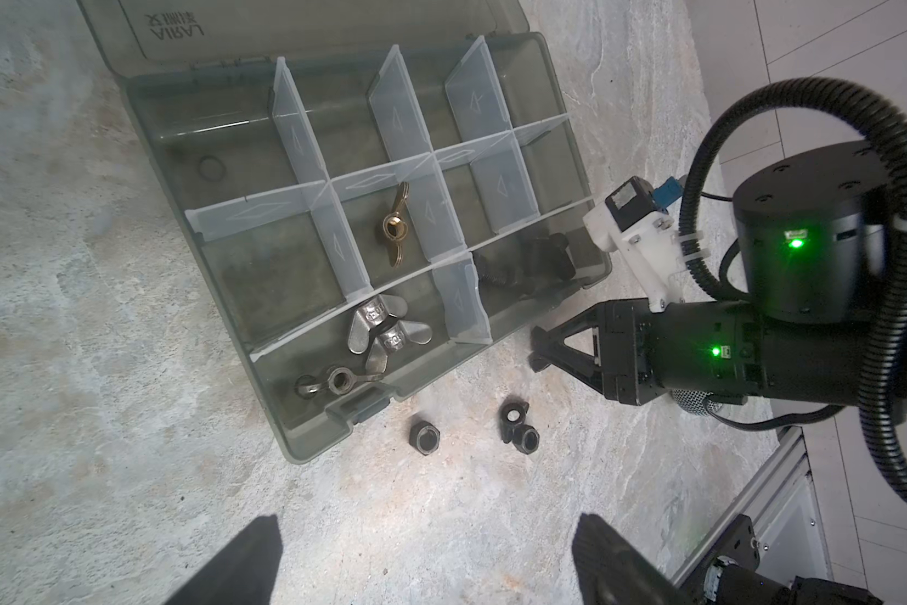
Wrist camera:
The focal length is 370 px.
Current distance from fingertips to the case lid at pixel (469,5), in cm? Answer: 39 cm
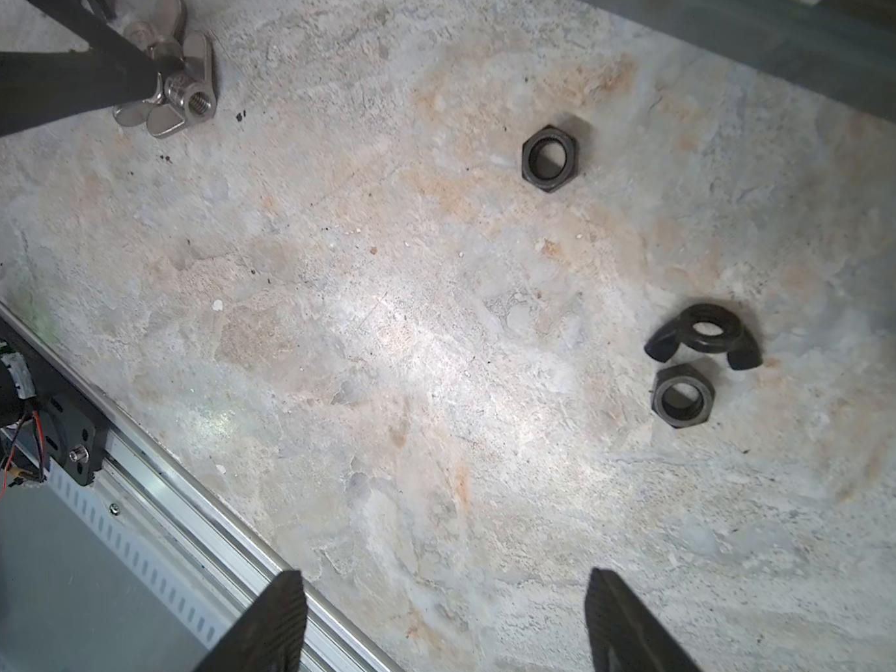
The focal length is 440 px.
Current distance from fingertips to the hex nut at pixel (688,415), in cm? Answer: 13 cm
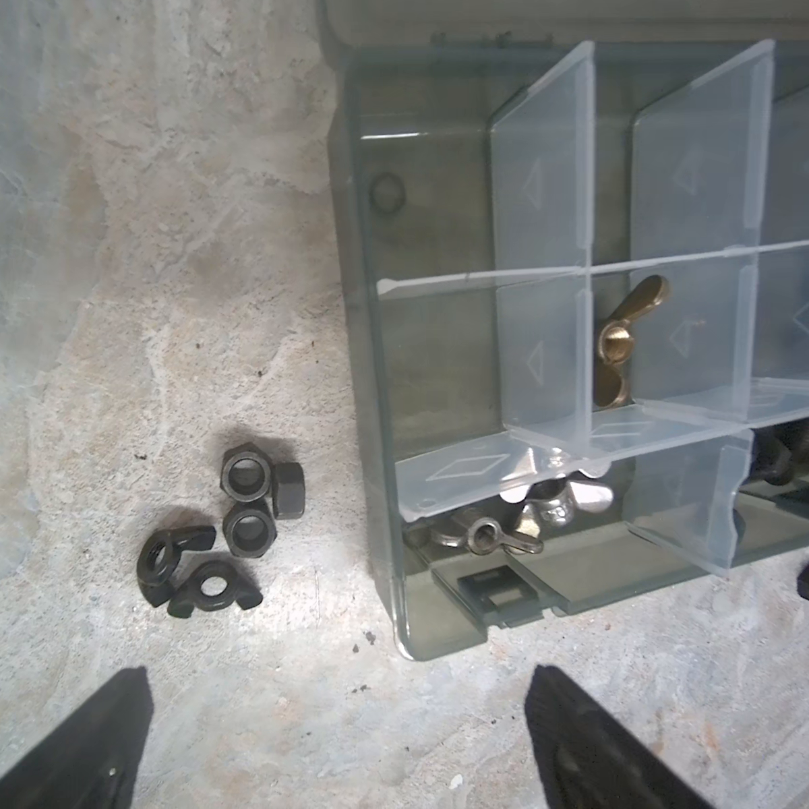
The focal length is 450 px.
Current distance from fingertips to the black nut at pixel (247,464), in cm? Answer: 11 cm
